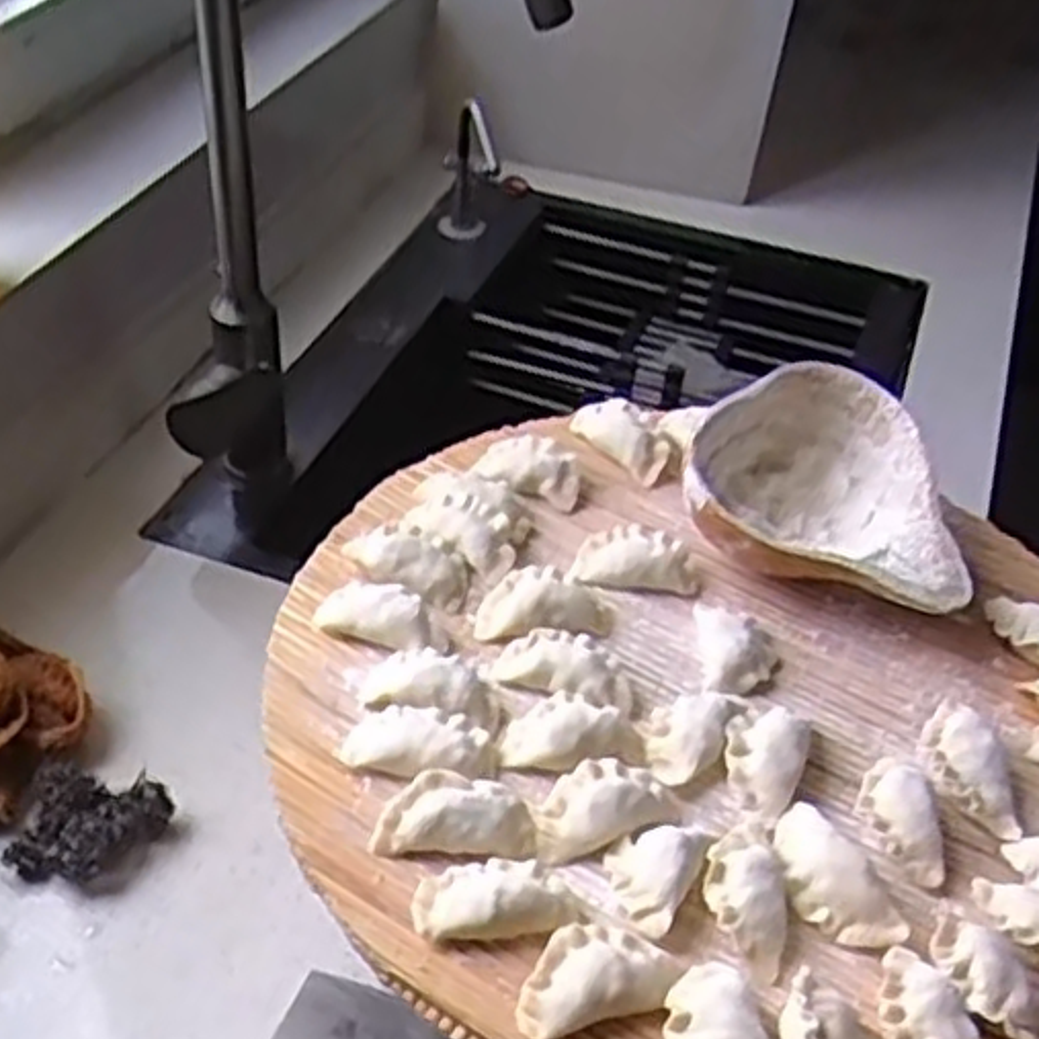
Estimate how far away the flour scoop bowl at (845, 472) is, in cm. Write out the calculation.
Edge pixels: (683, 487), (937, 489)
Real span ≈ 13.1 cm
Span in pixels = √((937 − 683)² + (489 − 487)²) = 254 px
Focal length ≈ 1220 px
Distance from the camera = focal length × real span ÷ span in pixels = 1220 × 13.1 ÷ 254 = 62.9 cm
